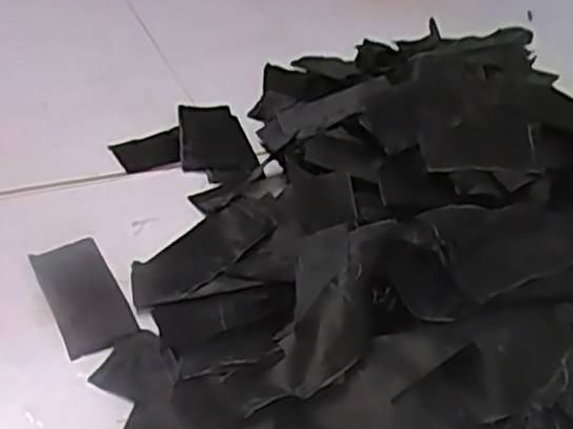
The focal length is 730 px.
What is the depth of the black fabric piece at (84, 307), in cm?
56.7
